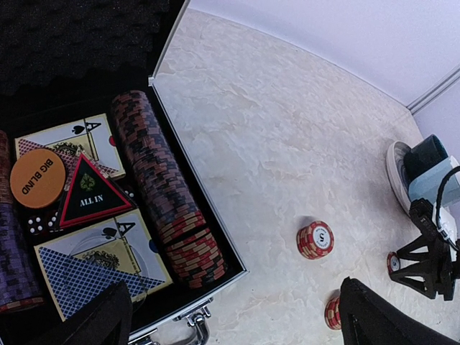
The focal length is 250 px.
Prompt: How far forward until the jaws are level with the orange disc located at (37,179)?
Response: Approx. 75 mm

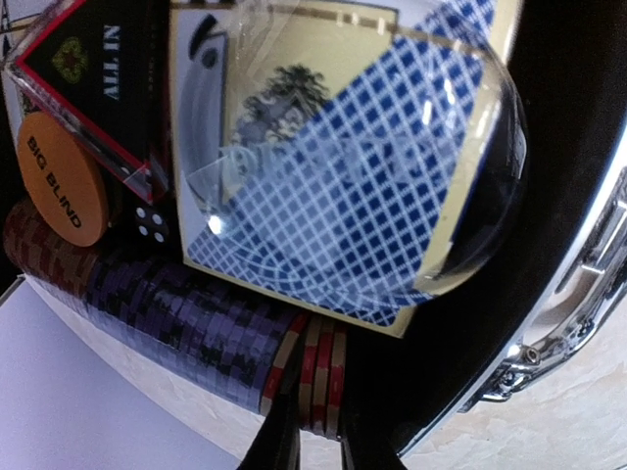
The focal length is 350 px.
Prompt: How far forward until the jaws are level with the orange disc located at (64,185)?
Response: Approx. 23 mm

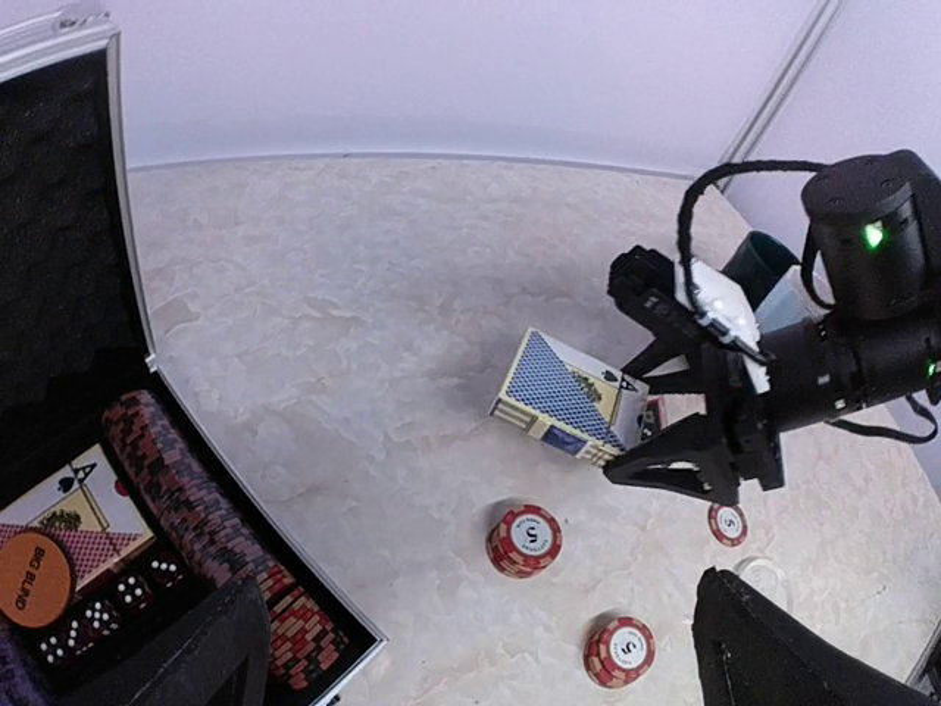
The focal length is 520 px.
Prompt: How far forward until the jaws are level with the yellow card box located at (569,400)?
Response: Approx. 198 mm

